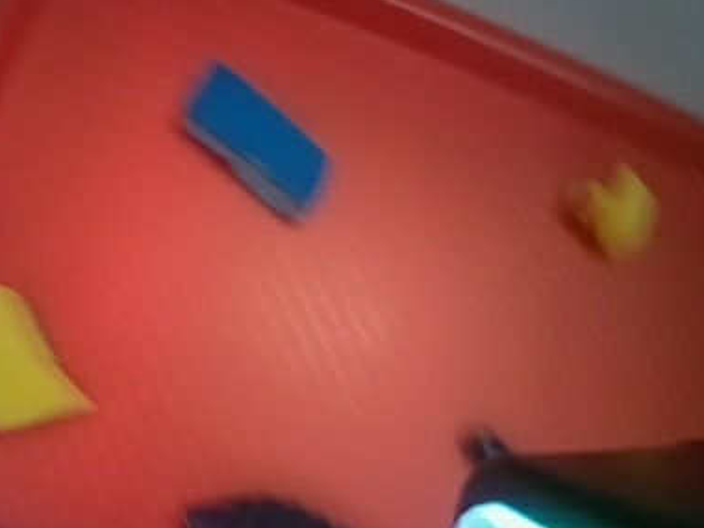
**Question:** How far does the camera sit from the surface at (284,30)? (in m)
**Answer:** Maybe 0.280 metres.

**Question:** Guess how far the surface at (656,76) is from the lens. (in m)
**Answer:** Roughly 0.308 metres.

**Question:** What's the distance between the surface at (291,186) and the surface at (656,76)? (in m)
**Answer:** Just about 0.184 metres.

**Question:** Is the surface at (82,478) set back farther from the camera than the surface at (458,377)? Write 1 for yes and 0 for no.
**Answer:** 0

**Question:** Distance of the surface at (291,186) from the lens? (in m)
**Answer:** I'd estimate 0.246 metres.

**Question:** Please report the distance between the lens and the surface at (699,50). (in m)
**Answer:** Depth: 0.322 metres.

